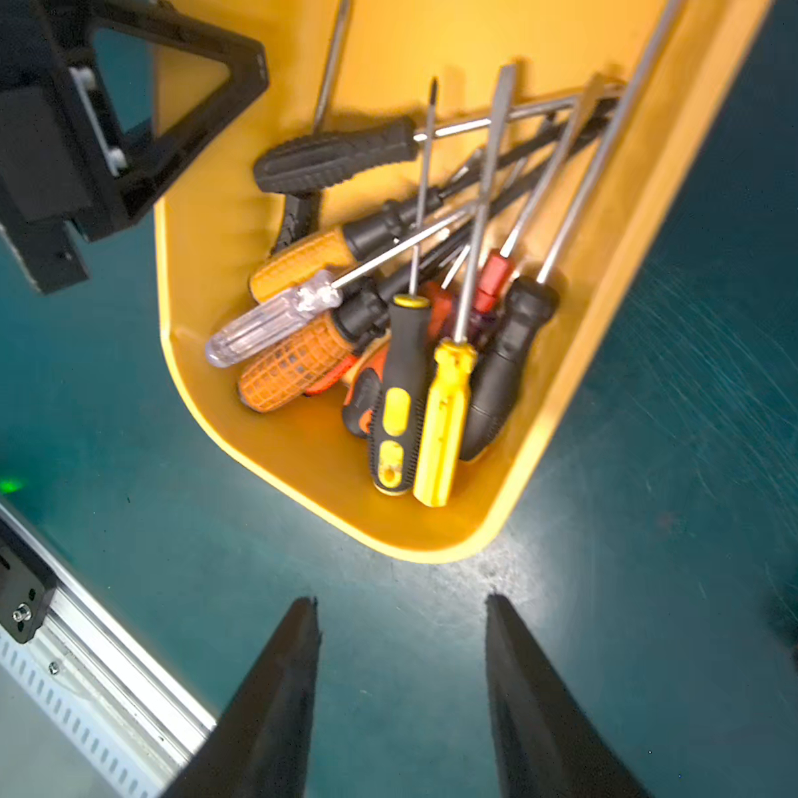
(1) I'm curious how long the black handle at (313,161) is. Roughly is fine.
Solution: It comes to about 0.07 m.
